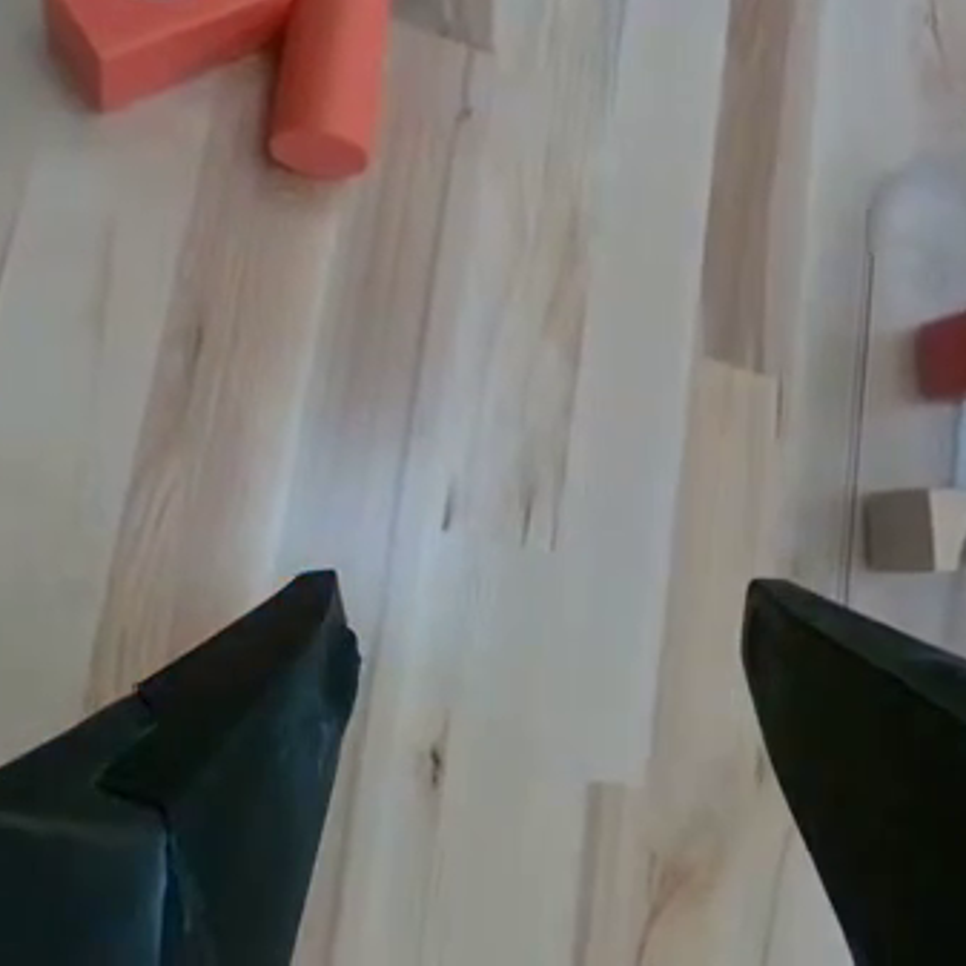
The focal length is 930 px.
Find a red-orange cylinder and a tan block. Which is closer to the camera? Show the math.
Red-orange cylinder: at (328, 64), depth ≈ 26.3 cm
Tan block: at (935, 531), depth ≈ 31.8 cm
Compare the depths: 26.3 < 31.8
Closer to the camera: red-orange cylinder
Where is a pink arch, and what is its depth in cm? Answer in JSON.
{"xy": [153, 18], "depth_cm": 24.5}
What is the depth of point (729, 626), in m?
0.322
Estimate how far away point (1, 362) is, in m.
0.249
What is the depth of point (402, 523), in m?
0.284
